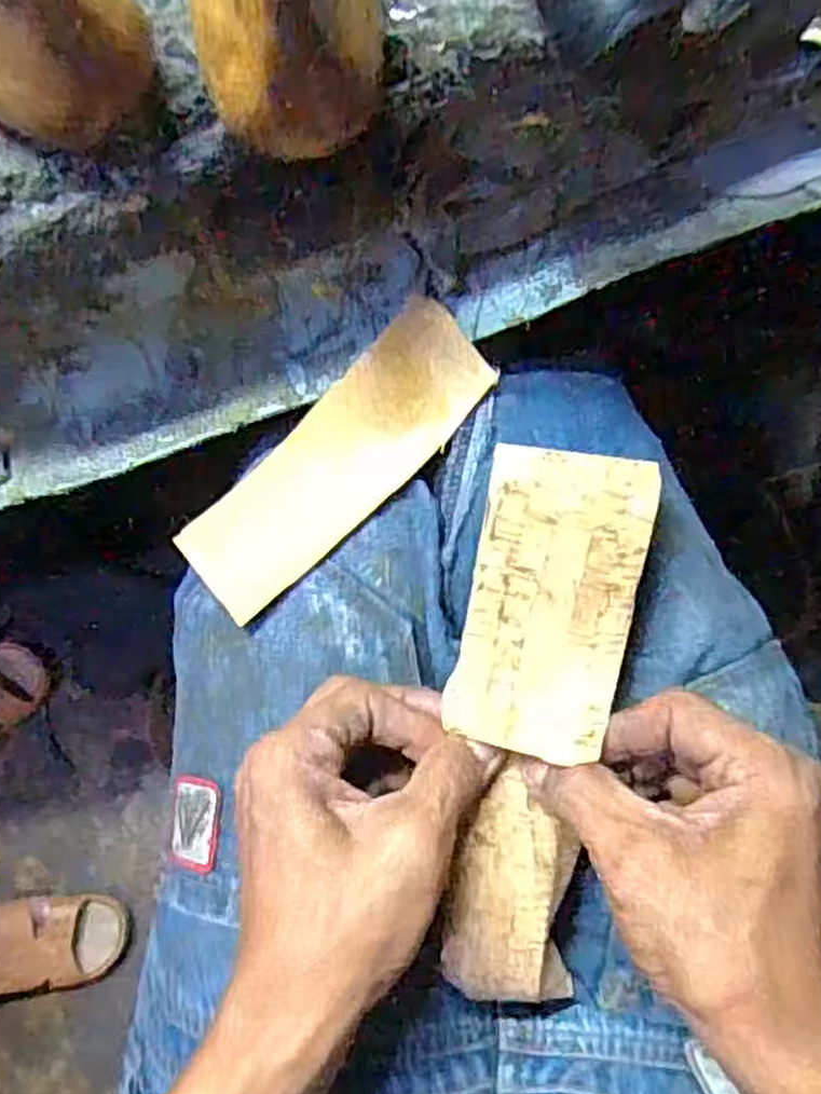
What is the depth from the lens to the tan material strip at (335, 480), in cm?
37.7
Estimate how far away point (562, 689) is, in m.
0.310
